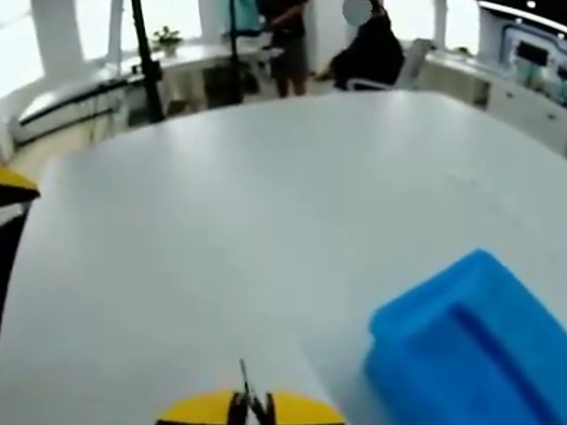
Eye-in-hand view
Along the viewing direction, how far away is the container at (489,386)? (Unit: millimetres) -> Depth: 158 millimetres.
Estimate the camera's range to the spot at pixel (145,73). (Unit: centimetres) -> Roughly 66.1 centimetres.
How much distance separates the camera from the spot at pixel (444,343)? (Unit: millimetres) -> About 192 millimetres from the camera.
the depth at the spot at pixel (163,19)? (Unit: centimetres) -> Depth: 300.1 centimetres.
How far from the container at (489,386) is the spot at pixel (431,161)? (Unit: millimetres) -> About 364 millimetres apart.
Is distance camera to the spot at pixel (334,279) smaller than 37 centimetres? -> Yes.
